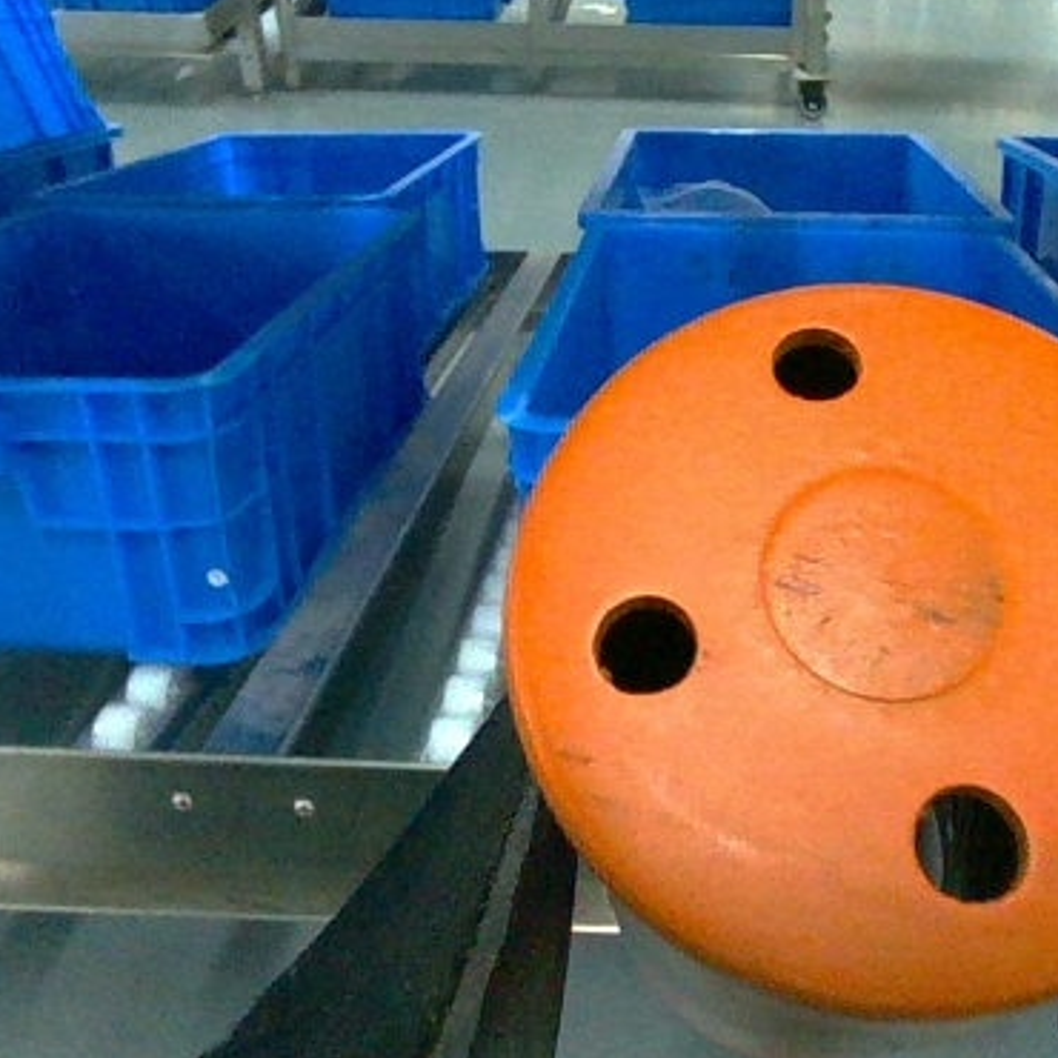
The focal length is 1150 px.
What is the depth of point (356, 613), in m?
0.62
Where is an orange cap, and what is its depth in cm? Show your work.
Position in the image: (890, 644)
Edge pixels: (889, 287), (889, 1016)
Size in the image = 1016 − 287 = 729 px
True size ≈ 4.2 cm
Depth = focal length × true size / size in the image = 1150 × 4.2 / 729 = 6.6 cm
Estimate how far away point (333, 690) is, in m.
0.57
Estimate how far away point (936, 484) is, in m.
0.07
